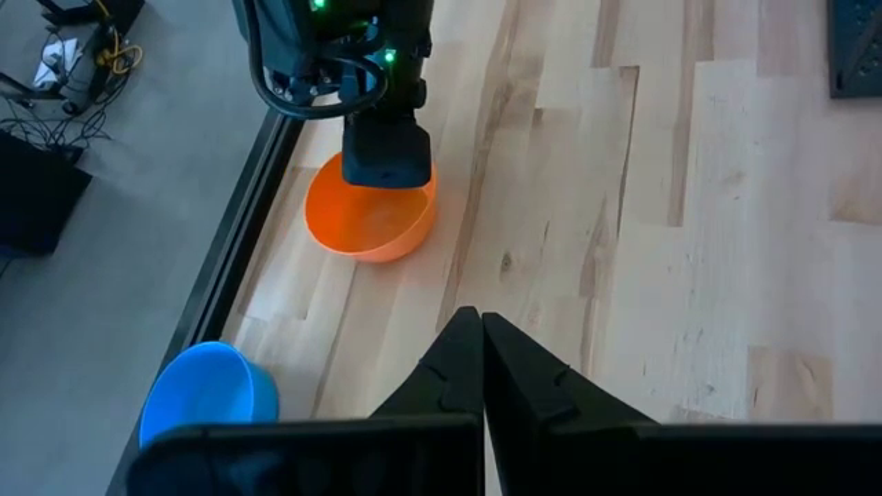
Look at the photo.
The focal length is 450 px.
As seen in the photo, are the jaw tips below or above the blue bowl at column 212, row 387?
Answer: above
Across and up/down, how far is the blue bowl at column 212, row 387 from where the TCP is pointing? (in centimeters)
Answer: 23 centimeters to the left, 21 centimeters down
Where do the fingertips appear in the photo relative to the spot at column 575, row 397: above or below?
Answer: above
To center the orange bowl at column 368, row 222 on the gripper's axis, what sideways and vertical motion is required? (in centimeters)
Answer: 8 centimeters to the left, 6 centimeters down
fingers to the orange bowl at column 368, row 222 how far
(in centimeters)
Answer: 34 centimeters
